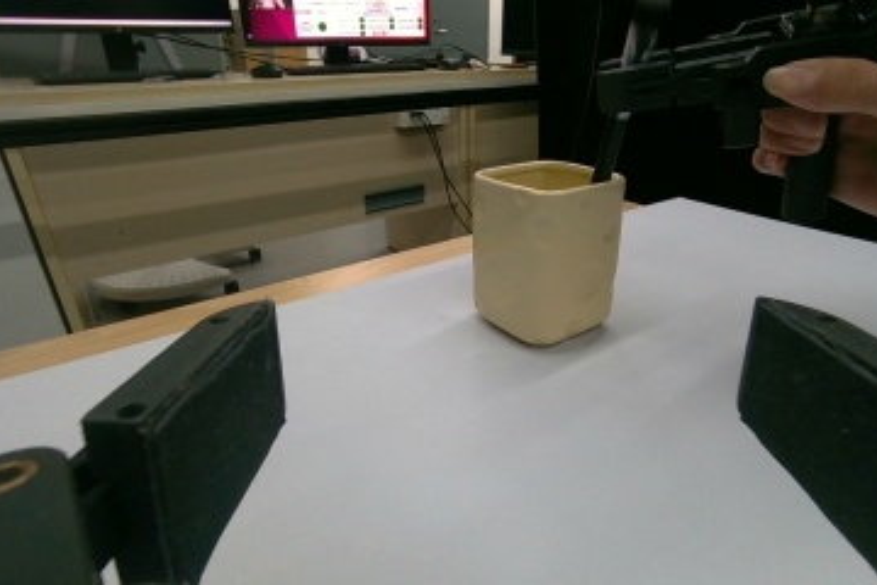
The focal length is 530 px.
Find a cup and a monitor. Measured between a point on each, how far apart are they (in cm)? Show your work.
Cup: pixel (549, 213), depth ~ 31.6 cm
Monitor: pixel (337, 25), depth ~ 170.6 cm
Offset across the image ~ 92.7 cm
Depth offset = 170.6 - 31.6 = 139.0 cm
Total distance = sqrt(offset across the image**2 + depth offset**2) = sqrt(92.7**2 + 139.0**2) = 167.1 cm
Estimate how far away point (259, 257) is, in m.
2.21
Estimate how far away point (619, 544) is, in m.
0.22
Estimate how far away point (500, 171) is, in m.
0.37
